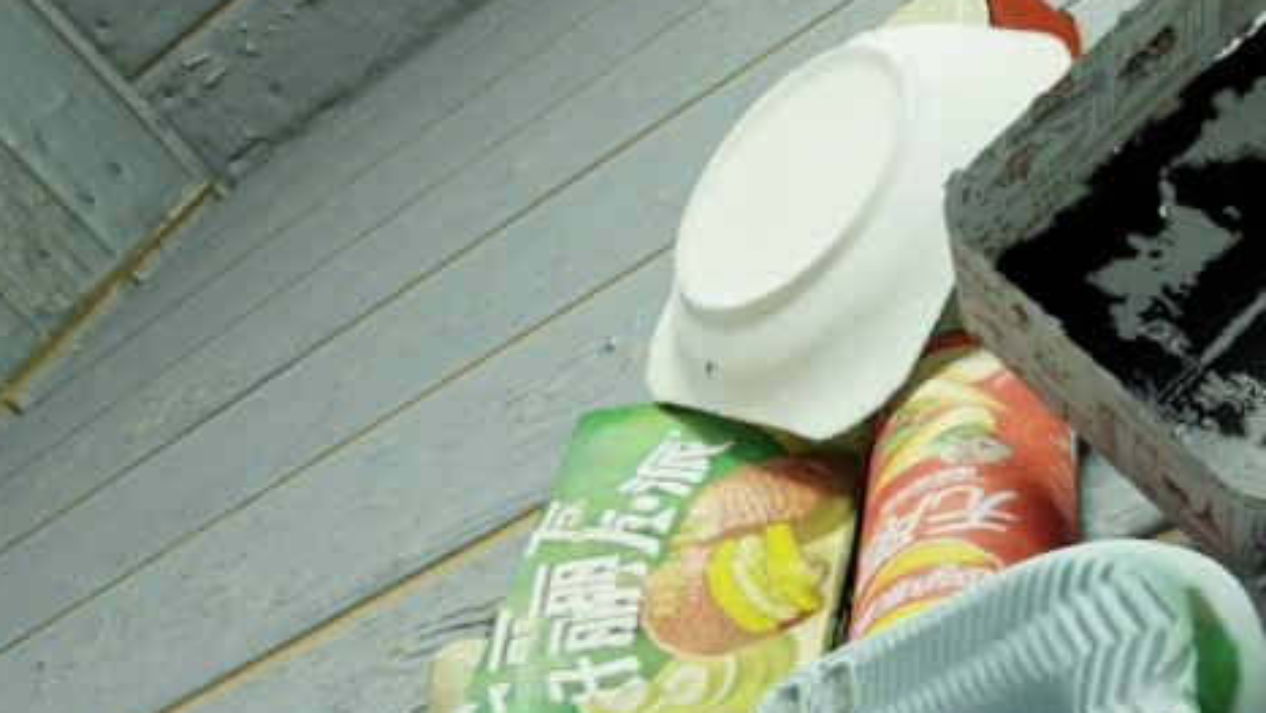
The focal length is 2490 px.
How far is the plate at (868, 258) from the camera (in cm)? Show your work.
Opposite edges: (935, 23), (731, 419)
True size ≈ 15.4 cm
Apparent size = √((935 - 731)² + (419 - 23)²) = 445 px
Distance from the camera = focal length · true size / apparent size = 2490 · 15.4 / 445 = 86.2 cm
